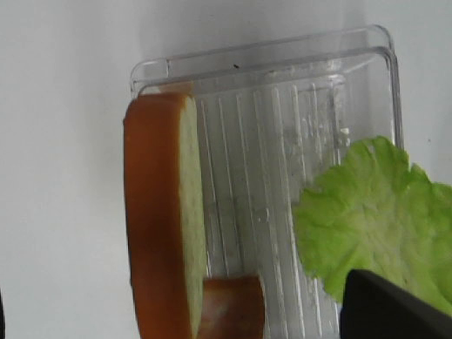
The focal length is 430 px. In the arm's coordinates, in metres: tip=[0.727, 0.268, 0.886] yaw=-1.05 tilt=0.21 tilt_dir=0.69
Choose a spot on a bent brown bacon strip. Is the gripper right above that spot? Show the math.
Bent brown bacon strip: at (232, 320)
Spot straight below the gripper: (172, 284)
Gap right in the image ≈ 0.038 m
Gap up in the image ≈ -0.076 m
Image right, in the arm's axes = (cos(yaw), sin(yaw)) = (cos(-1.05), sin(-1.05)) = (0.498, -0.867)
Image up, in the arm's axes = (-sin(yaw), cos(yaw)) = (0.867, 0.498)
Move = gap right × image right + gap up × image up = 0.038 × (0.498, -0.867) + (-0.076) × (0.867, 0.498) = (-0.047, -0.071) m
Goal = tip + move = (0.727, 0.268) + (-0.047, -0.071) = (0.680, 0.197) m
Distance to move = √((-0.047)² + (-0.071)²) = 0.085 m
Lined up (within 0.02 m)? 0.085 ≥ 0.02, so no
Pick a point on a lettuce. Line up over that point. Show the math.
Lettuce: at (374, 213)
Spot straight below the gripper: (172, 284)
Gap right in the image ≈ 0.111 m
Gap up in the image ≈ 0.001 m
Image right, in the arm's axes = (cos(yaw), sin(yaw)) = (cos(-1.05), sin(-1.05)) = (0.498, -0.867)
Image up, in the arm's axes = (-sin(yaw), cos(yaw)) = (0.867, 0.498)
Move = gap right × image right + gap up × image up = 0.111 × (0.498, -0.867) + 0.001 × (0.867, 0.498) = (0.056, -0.096) m
Goal = tip + move = (0.727, 0.268) + (0.056, -0.096) = (0.783, 0.172) m
Distance to move = √(0.056² + (-0.096)²) = 0.111 m
Lined up already (within 0.02 m)? 0.111 ≥ 0.02, so no
